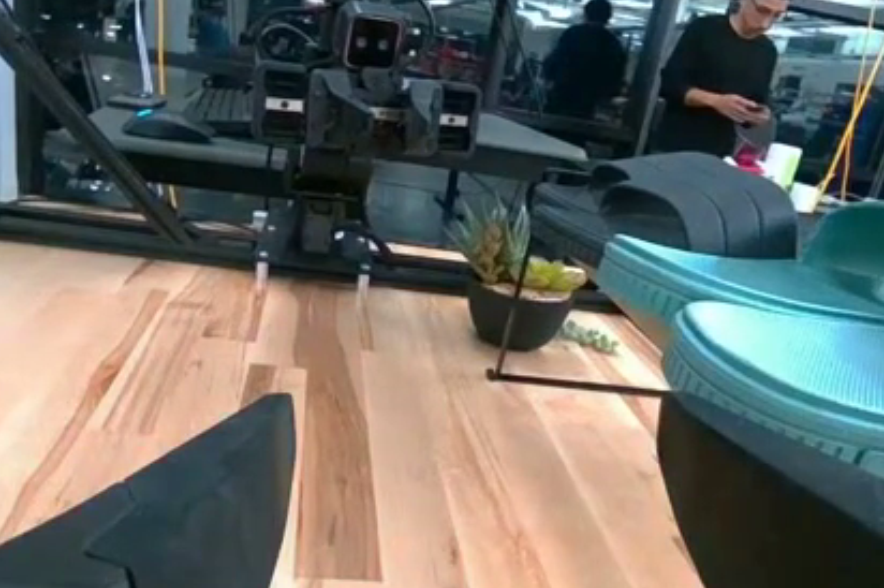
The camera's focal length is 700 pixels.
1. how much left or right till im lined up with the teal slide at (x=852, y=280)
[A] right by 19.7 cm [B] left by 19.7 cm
A
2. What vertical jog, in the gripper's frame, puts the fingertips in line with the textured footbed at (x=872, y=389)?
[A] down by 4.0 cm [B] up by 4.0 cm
A
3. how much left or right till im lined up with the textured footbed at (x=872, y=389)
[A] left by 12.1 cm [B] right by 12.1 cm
B
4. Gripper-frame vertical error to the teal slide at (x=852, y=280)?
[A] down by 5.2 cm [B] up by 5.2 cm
A
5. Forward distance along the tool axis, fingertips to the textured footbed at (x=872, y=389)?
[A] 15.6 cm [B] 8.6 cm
B
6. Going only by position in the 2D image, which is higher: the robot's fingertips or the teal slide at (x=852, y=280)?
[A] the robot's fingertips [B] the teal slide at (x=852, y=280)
B
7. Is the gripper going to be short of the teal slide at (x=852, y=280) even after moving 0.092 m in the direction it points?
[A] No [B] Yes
B
